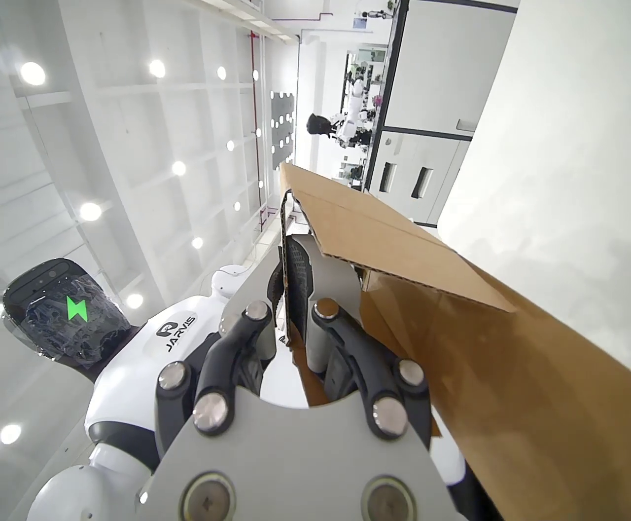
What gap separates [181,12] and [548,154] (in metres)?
5.82

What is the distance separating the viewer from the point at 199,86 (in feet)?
14.37

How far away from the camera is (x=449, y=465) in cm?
33.6

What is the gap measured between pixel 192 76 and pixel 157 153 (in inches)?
69.51

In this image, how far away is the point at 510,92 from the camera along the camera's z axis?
409 mm

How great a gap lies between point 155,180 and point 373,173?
4053 mm

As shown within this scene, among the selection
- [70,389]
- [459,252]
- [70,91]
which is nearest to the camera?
[459,252]

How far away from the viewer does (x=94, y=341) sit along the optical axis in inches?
16.79

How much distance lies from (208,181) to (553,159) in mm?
5543

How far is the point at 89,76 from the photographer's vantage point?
2591mm

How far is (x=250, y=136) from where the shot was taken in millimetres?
6228

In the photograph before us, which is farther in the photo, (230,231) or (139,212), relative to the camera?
(230,231)

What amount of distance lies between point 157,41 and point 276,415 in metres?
5.33

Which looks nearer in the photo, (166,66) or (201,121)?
(166,66)

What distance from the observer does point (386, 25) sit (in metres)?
5.16

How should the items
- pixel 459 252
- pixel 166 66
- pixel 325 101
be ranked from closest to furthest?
1. pixel 459 252
2. pixel 166 66
3. pixel 325 101

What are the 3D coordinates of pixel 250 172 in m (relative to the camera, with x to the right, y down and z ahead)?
(-1.538, -2.268, 6.466)

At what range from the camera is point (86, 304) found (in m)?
0.43

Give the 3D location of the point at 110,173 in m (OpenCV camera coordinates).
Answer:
(-2.512, -1.059, 2.947)

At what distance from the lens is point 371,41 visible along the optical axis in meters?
5.44

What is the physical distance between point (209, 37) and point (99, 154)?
3495mm

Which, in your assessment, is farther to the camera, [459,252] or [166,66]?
[166,66]

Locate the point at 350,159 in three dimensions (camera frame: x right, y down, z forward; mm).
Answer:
(1084, -2376, 5822)
